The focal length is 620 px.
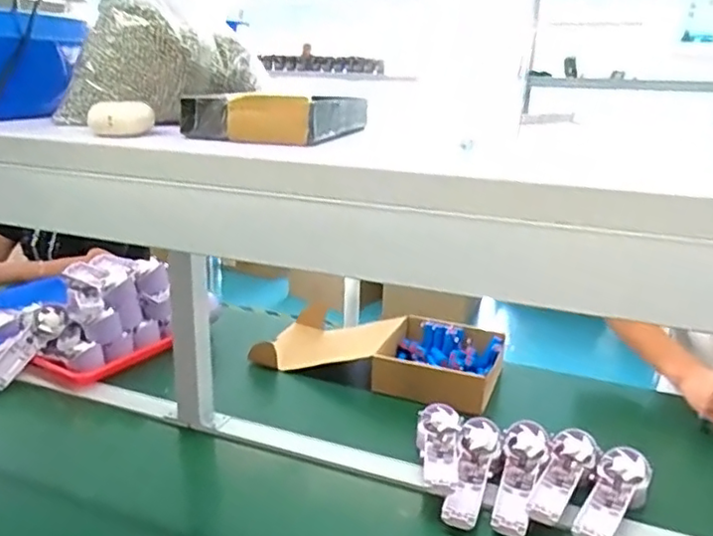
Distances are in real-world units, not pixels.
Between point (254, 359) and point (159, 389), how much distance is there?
0.728 ft

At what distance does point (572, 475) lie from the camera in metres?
0.81

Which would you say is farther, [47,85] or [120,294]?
[120,294]

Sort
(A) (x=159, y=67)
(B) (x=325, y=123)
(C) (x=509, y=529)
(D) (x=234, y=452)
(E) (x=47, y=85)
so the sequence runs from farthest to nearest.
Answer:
(D) (x=234, y=452)
(C) (x=509, y=529)
(E) (x=47, y=85)
(A) (x=159, y=67)
(B) (x=325, y=123)

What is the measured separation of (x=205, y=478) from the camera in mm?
981

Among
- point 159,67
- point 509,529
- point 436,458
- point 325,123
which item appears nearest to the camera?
point 325,123

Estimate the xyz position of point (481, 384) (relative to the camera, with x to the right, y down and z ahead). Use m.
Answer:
(0.202, 0.189, 1.001)

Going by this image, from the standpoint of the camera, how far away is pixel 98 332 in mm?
1107

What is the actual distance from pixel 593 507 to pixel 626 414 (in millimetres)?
348

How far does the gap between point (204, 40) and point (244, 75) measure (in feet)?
0.13

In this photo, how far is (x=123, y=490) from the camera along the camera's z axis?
126.3 centimetres

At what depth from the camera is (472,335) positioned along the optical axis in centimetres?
113.4

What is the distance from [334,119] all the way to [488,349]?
0.80 metres

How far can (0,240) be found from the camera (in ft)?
5.72

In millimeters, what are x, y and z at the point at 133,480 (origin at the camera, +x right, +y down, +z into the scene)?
(-457, 436, 1259)

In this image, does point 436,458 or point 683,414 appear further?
point 683,414

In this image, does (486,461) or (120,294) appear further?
(120,294)

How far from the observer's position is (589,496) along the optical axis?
77.3cm

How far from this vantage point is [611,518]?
74.1 cm

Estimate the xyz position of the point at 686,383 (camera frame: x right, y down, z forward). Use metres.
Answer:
(0.530, 0.185, 0.992)

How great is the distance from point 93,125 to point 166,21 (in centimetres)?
10.5

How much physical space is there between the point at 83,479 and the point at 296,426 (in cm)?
48.3

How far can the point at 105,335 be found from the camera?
1101 millimetres
